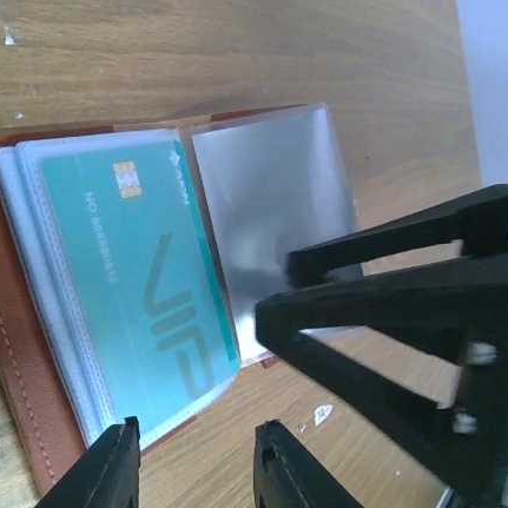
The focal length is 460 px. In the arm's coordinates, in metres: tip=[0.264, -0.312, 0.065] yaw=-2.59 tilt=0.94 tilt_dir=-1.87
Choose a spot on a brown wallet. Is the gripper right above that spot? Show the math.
Brown wallet: pixel (41, 408)
Spot straight below the gripper: (62, 423)
Offset right in the picture ≈ -0.006 m
Offset up in the picture ≈ 0.005 m
Picture right, in the arm's axes = (cos(yaw), sin(yaw)) = (cos(-2.59), sin(-2.59)) = (-0.852, -0.524)
Picture up, in the arm's axes = (-sin(yaw), cos(yaw)) = (0.524, -0.852)
Move = offset right * picture right + offset up * picture up = -0.006 * (-0.852, -0.524) + 0.005 * (0.524, -0.852) = (0.008, -0.001) m
New position = tip + move = (0.264, -0.312) + (0.008, -0.001) = (0.272, -0.313) m
Length of the move = sqrt(0.008^2 + (-0.001)^2) = 0.008 m
Lined up (within 0.02 m)? 0.008 < 0.02, so yes
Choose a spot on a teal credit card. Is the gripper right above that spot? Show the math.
Teal credit card: pixel (127, 217)
Spot straight below the gripper: (62, 423)
Offset right in the picture ≈ 0.014 m
Offset up in the picture ≈ 0.061 m
Picture right, in the arm's axes = (cos(yaw), sin(yaw)) = (cos(-2.59), sin(-2.59)) = (-0.852, -0.524)
Picture up, in the arm's axes = (-sin(yaw), cos(yaw)) = (0.524, -0.852)
Move = offset right * picture right + offset up * picture up = 0.014 * (-0.852, -0.524) + 0.061 * (0.524, -0.852) = (0.020, -0.059) m
New position = tip + move = (0.264, -0.312) + (0.020, -0.059) = (0.284, -0.371) m
Length of the move = sqrt(0.020^2 + (-0.059)^2) = 0.062 m
Lined up (within 0.02 m)? 0.062 >= 0.02, so no
